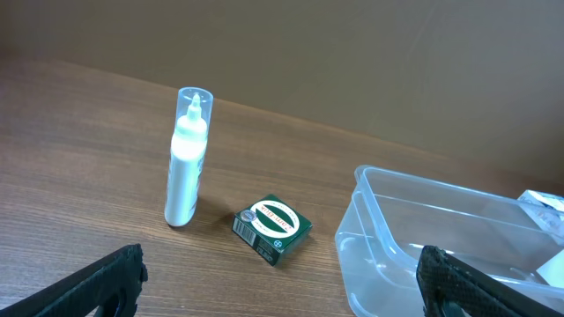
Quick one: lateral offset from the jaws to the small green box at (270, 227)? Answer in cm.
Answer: left: 1.2 centimetres
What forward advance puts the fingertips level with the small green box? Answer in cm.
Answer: around 16.5 centimetres
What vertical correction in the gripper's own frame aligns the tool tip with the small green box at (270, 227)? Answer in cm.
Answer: down: 12.2 centimetres
